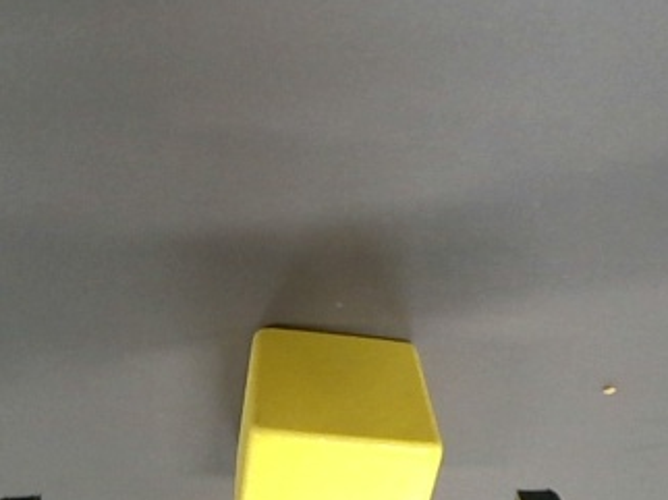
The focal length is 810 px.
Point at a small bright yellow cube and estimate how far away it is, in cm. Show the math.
Position in the image: (339, 430)
Edge pixels: (239, 448), (437, 468)
Apparent size = sqrt((437 - 239)^2 + (468 - 448)^2) = 199 px
Physical size: about 5.1 cm
Distance from the camera = focal length * physical size / apparent size = 810 * 5.1 / 199 = 20.8 cm
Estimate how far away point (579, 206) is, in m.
0.228
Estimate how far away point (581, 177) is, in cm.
22.4
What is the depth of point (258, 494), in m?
0.206
